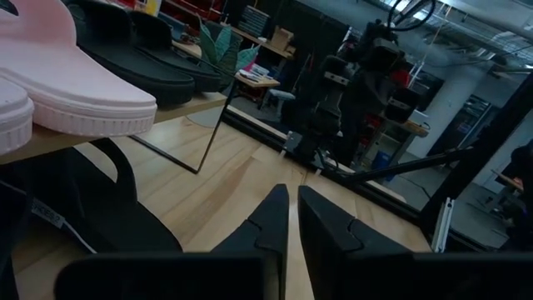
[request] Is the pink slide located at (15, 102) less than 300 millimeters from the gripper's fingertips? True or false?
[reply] true
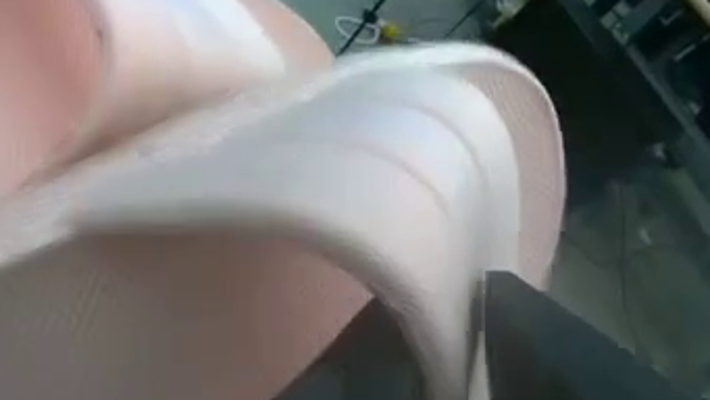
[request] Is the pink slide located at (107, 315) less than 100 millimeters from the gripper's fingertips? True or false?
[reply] true
